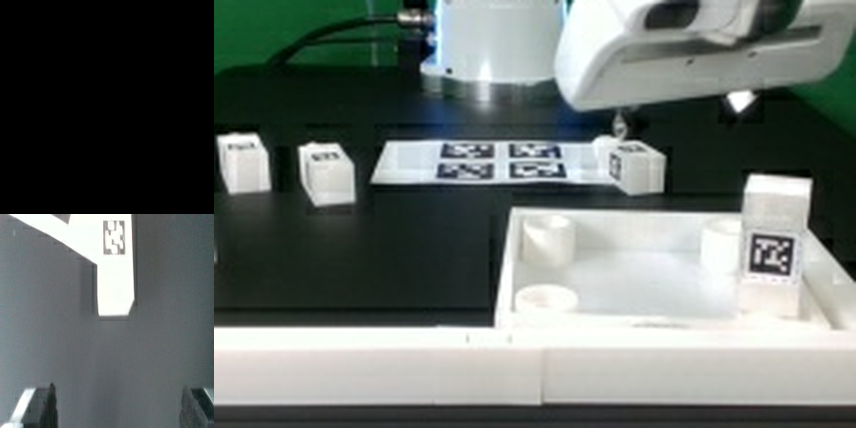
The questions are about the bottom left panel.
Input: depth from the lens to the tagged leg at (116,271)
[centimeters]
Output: 12.8 cm
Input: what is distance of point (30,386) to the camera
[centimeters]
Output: 14.0 cm
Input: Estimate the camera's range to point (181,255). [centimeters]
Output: 16.6 cm
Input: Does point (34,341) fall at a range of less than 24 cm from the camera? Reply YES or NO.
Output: YES
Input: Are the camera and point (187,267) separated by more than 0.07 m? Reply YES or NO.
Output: YES
